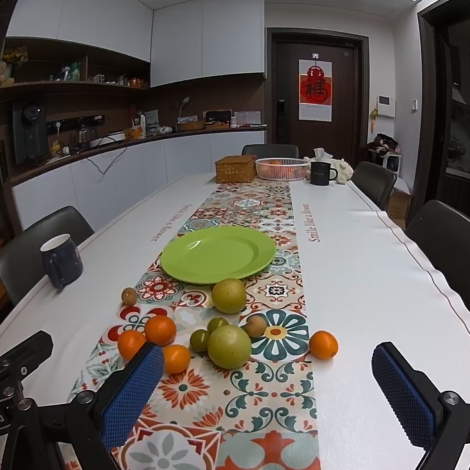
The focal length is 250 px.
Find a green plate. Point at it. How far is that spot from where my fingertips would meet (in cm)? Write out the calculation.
Where the fingertips would meet: at (270, 338), depth ~ 12.9 cm
Green plate: at (211, 255), depth ~ 48.5 cm
Ahead = object depth - fingertip depth = 48.5 - 12.9 = 35.6 cm
Right of the fingertips ~ -11.3 cm
Down from the fingertips ~ -6.2 cm
Straight-line distance = sqrt(ahead**2 + right**2 + down**2) = sqrt(35.6**2 + (-11.3)**2 + (-6.2)**2) = 37.9 cm
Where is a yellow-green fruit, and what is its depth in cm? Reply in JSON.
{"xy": [199, 338], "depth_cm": 27.9}
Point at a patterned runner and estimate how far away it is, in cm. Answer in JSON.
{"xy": [220, 444], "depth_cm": 19.2}
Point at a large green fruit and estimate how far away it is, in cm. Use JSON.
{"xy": [229, 344], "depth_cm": 25.4}
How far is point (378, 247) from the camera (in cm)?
53.2
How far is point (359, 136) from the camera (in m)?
2.146
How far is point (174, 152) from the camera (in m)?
1.972
